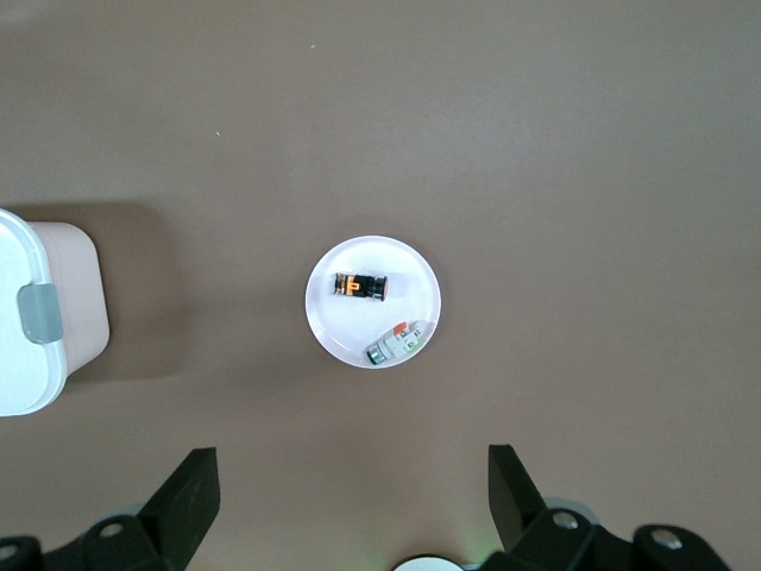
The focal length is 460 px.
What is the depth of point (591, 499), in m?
0.690
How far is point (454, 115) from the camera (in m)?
0.597
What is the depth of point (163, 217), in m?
0.632
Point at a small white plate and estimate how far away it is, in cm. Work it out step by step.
Location: (347, 324)
Edges: (306, 302), (440, 302)
Size in the image = 440 - 306 = 134 px
Actual size: about 18.4 cm
Distance = focal length * actual size / size in the image = 460 * 18.4 / 134 = 63.2 cm
